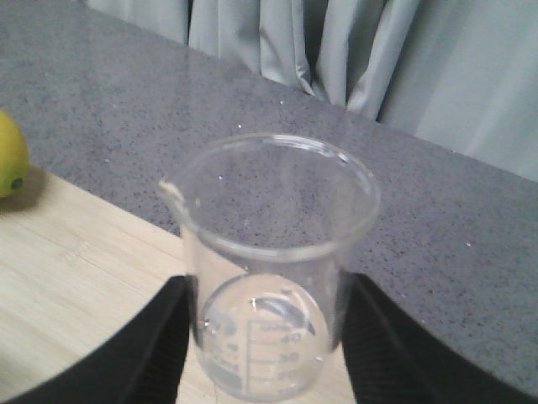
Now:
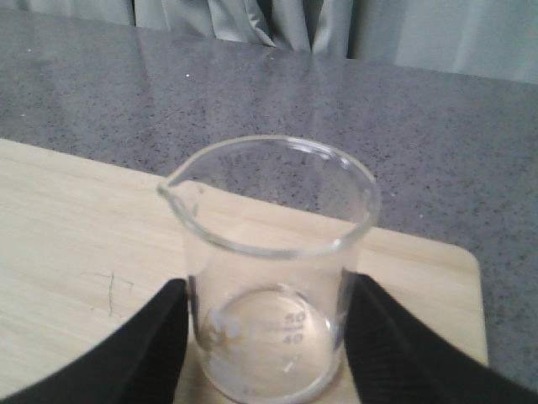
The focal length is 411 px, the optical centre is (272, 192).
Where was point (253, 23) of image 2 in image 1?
[299, 73]
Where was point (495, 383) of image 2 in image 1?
on the gripper
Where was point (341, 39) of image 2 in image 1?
[374, 105]
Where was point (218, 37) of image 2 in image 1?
[263, 75]
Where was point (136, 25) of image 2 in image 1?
[189, 45]
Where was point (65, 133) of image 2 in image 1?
[144, 187]
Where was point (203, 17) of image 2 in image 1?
[253, 53]
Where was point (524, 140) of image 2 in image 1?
[512, 250]
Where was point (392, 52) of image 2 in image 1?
[416, 121]
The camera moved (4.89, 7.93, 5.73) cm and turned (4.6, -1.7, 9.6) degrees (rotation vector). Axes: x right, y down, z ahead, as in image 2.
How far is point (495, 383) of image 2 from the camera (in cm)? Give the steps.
In image 1: it moves with the camera, so can't triangulate
Estimated depth ≈ 6.6 cm
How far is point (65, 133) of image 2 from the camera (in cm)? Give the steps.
In image 1: (144, 187)
Lens distortion: small
With the camera's turn undone = (144, 187) rotated by (-4.6, 1.7, -9.6) degrees = (160, 240)
Shift in y = 240 − 133 = 107 px
Pixels from centre = 240 − 192 = 48 px
Depth = (focal length × move down − pixels from centre × move ahead) / shift = (411 × 7.93 − 48 × 5.73) / 107 = (3259.23 − 275.04) / 107 = 2984.19 / 107 = 27.9 cm
